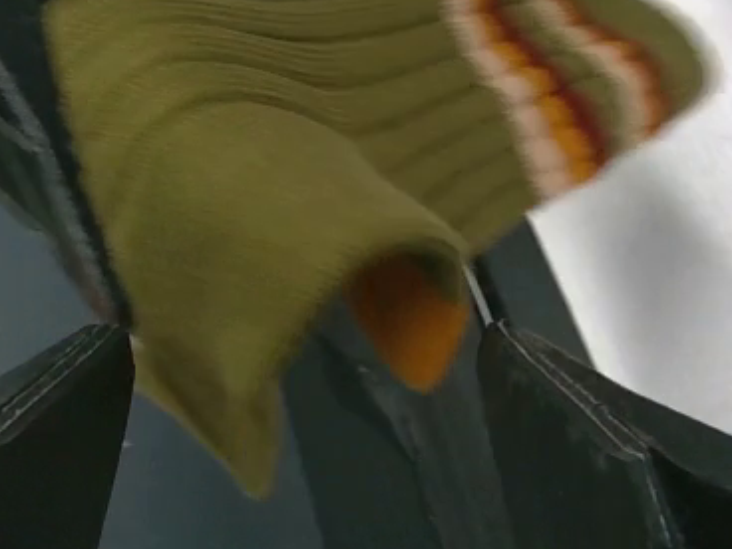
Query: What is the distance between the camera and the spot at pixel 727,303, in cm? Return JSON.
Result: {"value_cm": 38.1}
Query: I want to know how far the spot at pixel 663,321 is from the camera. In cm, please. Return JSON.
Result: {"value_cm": 39.3}
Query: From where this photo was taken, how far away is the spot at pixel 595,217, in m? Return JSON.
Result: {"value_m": 0.419}
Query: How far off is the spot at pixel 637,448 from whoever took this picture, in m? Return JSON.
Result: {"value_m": 0.088}
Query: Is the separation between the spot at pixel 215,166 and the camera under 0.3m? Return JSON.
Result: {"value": true}
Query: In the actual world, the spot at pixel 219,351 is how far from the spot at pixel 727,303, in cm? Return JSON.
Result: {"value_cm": 31.3}
